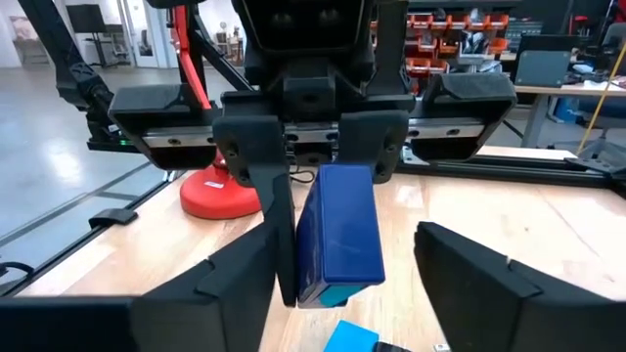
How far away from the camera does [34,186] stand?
2.307 metres

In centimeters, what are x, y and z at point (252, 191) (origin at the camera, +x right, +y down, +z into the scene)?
(-8.9, 1.7, 46.1)

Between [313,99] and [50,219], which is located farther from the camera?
[50,219]

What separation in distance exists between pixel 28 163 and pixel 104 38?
8.128 ft

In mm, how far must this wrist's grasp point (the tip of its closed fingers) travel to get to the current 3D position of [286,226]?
26

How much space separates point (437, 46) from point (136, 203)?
203.4cm

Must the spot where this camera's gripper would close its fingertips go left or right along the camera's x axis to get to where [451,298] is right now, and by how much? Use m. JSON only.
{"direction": "right", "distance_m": 0.025}

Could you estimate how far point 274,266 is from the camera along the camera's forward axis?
9.7 centimetres

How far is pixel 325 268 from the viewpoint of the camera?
80 mm

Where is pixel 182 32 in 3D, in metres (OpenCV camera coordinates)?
(-0.211, -0.235, 0.504)

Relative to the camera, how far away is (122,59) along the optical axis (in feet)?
14.795

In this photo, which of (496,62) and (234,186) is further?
(496,62)

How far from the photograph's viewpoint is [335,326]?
28.1 cm

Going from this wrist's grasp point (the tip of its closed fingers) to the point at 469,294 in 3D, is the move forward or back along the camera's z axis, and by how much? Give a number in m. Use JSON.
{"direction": "back", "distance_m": 0.035}

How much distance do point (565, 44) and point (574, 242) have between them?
75.69 inches

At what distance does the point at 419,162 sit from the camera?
560 mm

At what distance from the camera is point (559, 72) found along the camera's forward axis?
1.800 m

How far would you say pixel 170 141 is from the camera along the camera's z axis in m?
0.157

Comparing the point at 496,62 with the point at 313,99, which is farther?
the point at 496,62

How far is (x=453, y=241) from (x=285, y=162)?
77 millimetres

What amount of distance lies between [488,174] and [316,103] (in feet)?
1.636

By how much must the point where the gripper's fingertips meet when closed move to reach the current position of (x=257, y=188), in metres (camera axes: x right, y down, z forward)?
(-0.034, -0.015, 0.024)

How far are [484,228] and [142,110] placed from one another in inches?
16.43

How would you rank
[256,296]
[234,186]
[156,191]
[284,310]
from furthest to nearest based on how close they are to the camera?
[156,191], [234,186], [284,310], [256,296]

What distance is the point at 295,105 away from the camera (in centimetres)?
14.5

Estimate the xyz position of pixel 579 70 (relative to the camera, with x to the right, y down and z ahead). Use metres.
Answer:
(1.735, -0.712, 2.060)

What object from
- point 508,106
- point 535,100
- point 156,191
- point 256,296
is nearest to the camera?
point 256,296
